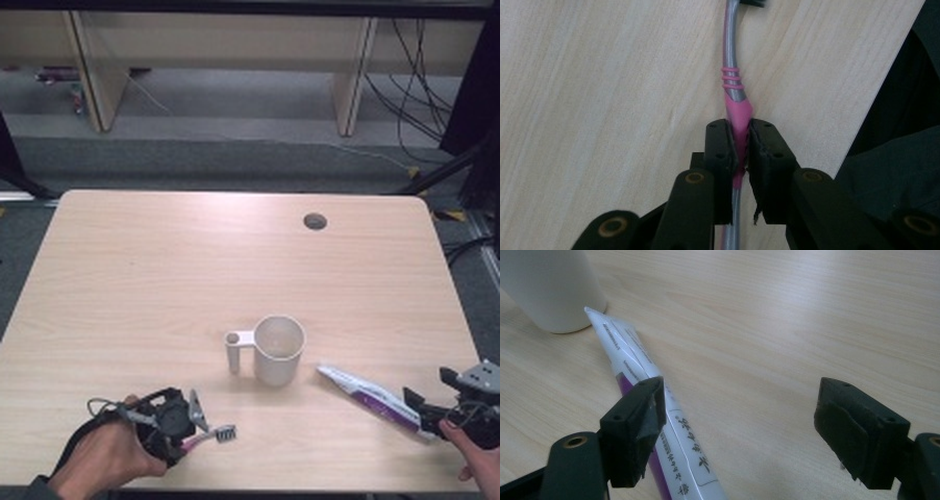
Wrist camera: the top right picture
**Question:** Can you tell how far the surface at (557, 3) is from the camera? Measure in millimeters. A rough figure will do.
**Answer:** Approx. 107 mm.

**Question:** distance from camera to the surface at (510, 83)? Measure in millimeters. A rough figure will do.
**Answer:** Approx. 113 mm.

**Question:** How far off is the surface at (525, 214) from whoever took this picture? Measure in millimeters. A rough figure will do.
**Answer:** Approx. 121 mm.

